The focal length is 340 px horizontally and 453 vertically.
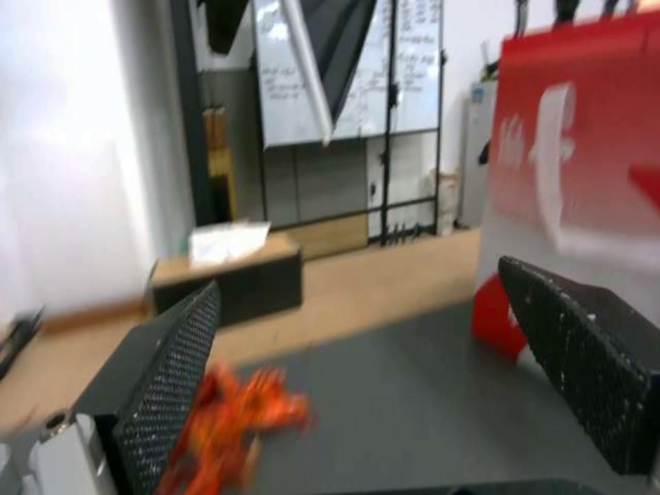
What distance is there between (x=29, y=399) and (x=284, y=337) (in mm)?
337

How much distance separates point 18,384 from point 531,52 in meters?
0.70

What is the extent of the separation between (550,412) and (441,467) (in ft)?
0.45

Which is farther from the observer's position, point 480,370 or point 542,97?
point 480,370

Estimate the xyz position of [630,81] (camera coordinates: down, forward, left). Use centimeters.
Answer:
(-9.4, 24.8, -22.6)

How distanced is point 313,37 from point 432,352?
0.72 metres

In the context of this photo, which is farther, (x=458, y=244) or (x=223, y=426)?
(x=458, y=244)

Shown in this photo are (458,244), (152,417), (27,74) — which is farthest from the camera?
(458,244)

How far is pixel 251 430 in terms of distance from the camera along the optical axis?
352 mm

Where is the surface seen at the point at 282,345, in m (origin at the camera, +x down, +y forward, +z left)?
(0.106, 0.490, 0.069)

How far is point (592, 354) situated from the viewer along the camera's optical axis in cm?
7.8

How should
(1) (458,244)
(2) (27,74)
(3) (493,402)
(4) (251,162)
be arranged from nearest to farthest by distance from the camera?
(3) (493,402)
(2) (27,74)
(1) (458,244)
(4) (251,162)

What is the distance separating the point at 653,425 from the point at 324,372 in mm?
387

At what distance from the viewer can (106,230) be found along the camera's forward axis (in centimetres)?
54.9

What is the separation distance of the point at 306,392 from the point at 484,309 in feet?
0.77

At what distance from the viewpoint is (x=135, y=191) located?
0.62m

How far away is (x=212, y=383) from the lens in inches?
15.62

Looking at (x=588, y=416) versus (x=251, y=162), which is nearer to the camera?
(x=588, y=416)

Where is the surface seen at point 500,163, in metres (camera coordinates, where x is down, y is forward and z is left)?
(-0.069, 0.357, -0.185)

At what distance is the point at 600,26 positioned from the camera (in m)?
0.26

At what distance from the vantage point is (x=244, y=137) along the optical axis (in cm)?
243.0

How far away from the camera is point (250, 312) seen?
0.54 metres

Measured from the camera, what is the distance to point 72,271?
0.55 m
